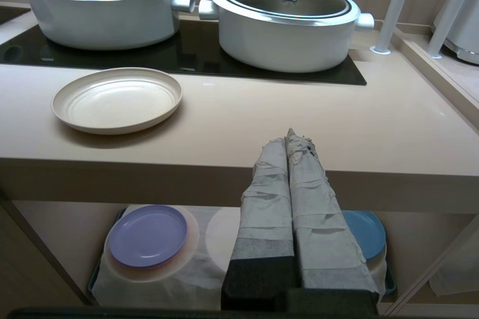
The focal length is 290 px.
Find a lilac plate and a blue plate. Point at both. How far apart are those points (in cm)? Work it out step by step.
Lilac plate: pixel (148, 235), depth: about 75.3 cm
Blue plate: pixel (365, 224), depth: about 81.6 cm
Gap in the image plane: about 59.8 cm
Depth gap = 81.6 - 75.3 = 6.3 cm
Straight-line distance = sqrt(gap in the image plane^2 + depth gap^2) = sqrt(59.8^2 + 6.3^2) = 60.1 cm
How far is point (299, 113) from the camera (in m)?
0.500
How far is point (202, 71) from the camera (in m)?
0.590
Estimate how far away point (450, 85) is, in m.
0.578
